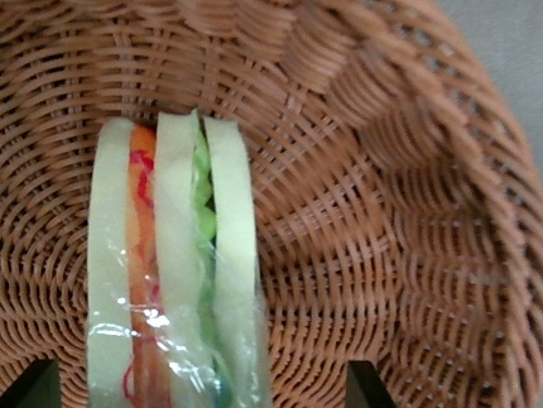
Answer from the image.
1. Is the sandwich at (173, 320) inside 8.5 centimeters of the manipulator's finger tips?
yes
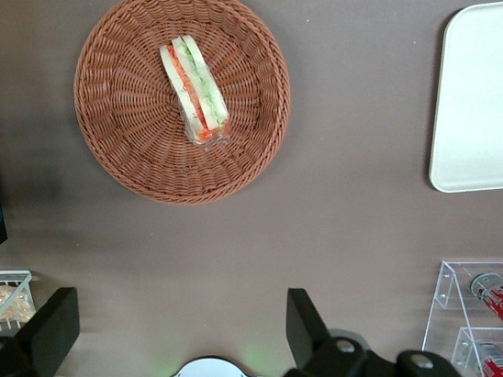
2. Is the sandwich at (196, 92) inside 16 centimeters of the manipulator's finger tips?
no
